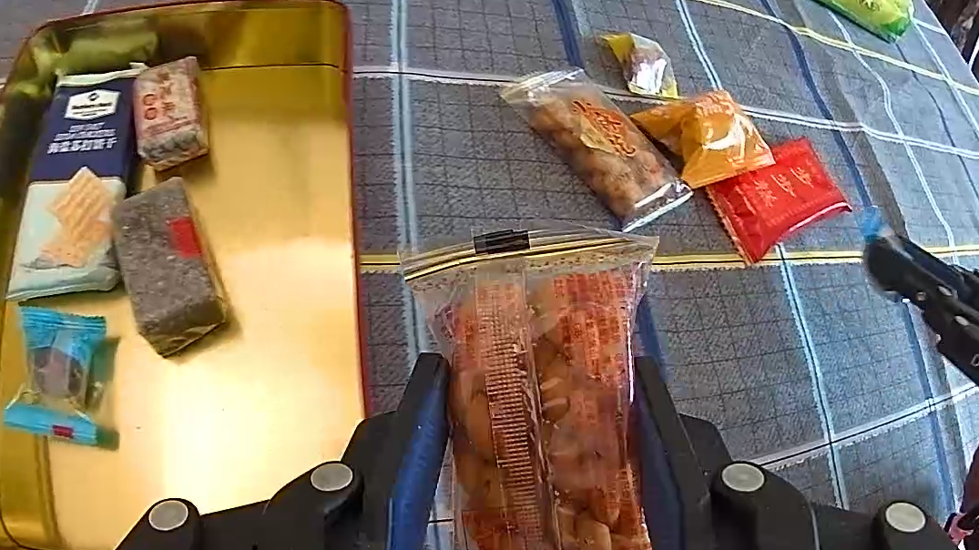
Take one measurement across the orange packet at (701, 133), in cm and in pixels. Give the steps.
Physical span ≈ 4.7 cm
Edge pixels: (690, 98), (717, 181)
Span in the image = √((717 - 690)² + (181 - 98)²) = 87 px
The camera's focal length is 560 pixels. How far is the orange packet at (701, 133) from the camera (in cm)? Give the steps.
Distance from the camera = focal length · physical span / span in the image = 560 · 4.7 / 87 = 30.3 cm
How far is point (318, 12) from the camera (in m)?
0.238
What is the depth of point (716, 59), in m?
0.375
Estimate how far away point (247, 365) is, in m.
0.200
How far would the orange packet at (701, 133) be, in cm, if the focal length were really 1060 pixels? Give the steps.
Distance from the camera = focal length · physical span / span in the image = 1060 · 4.7 / 87 = 57.3 cm
